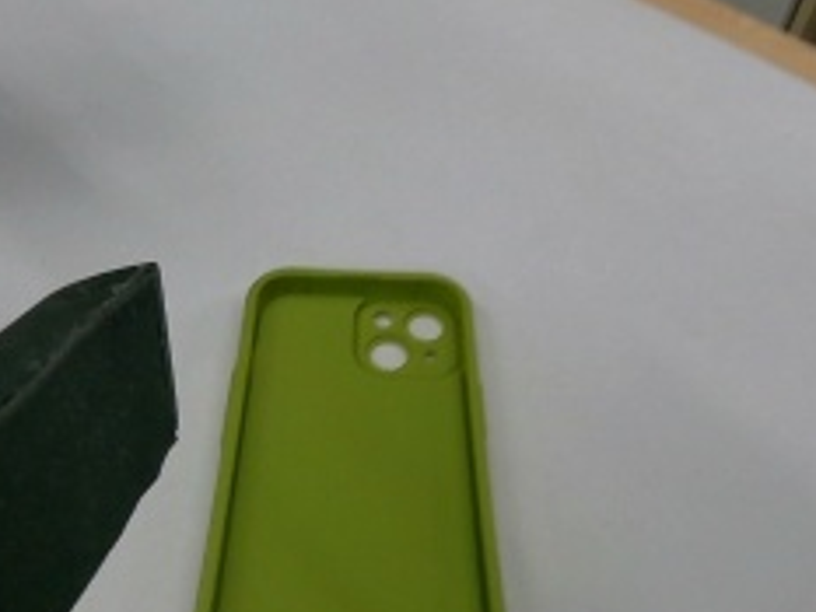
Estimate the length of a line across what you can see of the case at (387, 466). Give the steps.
Real size ≈ 7.4 cm
Edges: (222, 466), (485, 466)
Size in pixels = 485 − 222 = 263 px
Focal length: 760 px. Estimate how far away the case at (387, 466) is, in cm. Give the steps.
Distance from the camera = focal length × real size ÷ size in pixels = 760 × 7.4 ÷ 263 = 21.4 cm
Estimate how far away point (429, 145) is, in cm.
34.8
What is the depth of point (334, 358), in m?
0.250
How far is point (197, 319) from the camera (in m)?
0.258
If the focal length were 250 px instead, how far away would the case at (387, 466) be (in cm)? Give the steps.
Distance from the camera = focal length × real size ÷ size in pixels = 250 × 7.4 ÷ 263 = 7.0 cm
